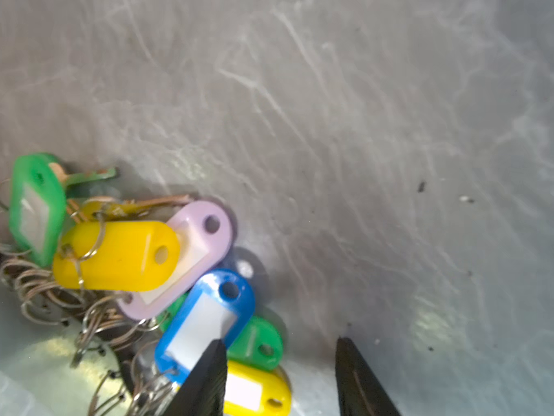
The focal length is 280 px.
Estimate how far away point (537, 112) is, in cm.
7.6
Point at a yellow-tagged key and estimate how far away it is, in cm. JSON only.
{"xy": [132, 263], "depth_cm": 9.3}
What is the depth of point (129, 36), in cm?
9.7
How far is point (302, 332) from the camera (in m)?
0.099
